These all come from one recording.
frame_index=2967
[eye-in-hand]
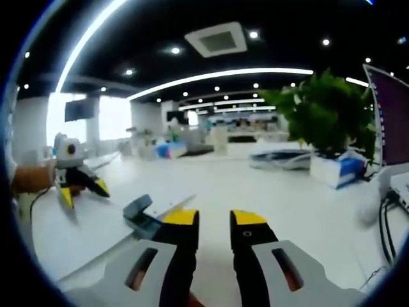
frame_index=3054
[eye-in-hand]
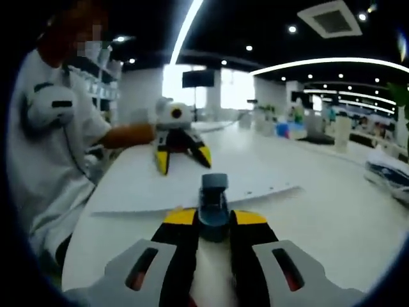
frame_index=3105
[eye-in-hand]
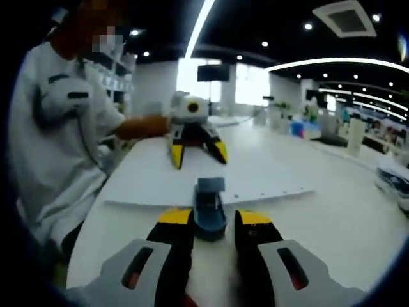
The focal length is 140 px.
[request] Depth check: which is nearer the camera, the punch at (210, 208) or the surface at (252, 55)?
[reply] the punch at (210, 208)
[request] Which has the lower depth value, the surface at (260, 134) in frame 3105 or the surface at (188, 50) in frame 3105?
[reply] the surface at (260, 134) in frame 3105
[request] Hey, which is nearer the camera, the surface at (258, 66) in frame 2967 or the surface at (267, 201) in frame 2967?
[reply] the surface at (267, 201) in frame 2967
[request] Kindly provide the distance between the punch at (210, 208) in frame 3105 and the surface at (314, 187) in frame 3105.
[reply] 0.6 feet
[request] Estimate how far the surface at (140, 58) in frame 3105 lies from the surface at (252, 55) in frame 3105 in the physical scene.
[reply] 12.4 feet
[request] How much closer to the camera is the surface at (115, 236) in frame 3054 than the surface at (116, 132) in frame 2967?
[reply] 13.0 feet
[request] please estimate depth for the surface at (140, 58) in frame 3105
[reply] 11.2 feet
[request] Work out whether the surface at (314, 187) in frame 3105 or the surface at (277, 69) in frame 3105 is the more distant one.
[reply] the surface at (277, 69) in frame 3105
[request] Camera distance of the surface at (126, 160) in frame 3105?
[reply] 0.8 feet
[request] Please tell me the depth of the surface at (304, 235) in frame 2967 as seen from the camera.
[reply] 0.3 feet
